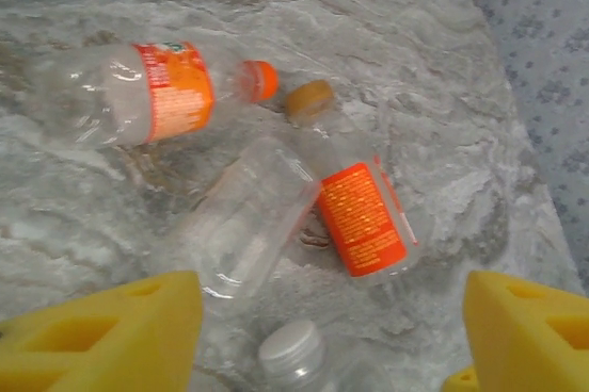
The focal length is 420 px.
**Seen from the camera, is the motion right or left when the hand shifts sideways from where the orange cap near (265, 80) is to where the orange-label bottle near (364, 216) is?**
Right.

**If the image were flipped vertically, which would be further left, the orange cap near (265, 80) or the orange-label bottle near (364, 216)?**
The orange cap.

